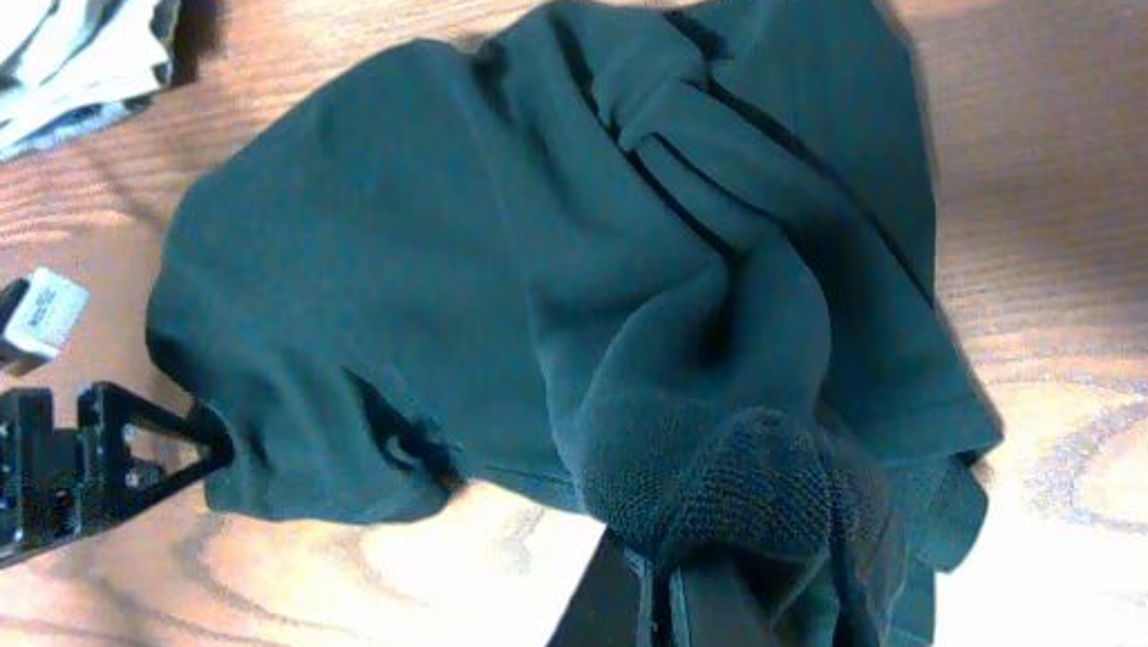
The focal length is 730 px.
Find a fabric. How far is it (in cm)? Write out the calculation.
Position in the image: (544, 276)
Edges: (237, 461), (931, 298)
Size in the image = √((931 - 237)² + (461 - 298)²) = 713 px
Real size ≈ 35.2 cm
Depth = focal length × real size / size in the image = 730 × 35.2 / 713 = 36.0 cm
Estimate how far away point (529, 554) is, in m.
0.344
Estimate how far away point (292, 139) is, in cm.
39.4
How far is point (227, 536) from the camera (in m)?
0.404
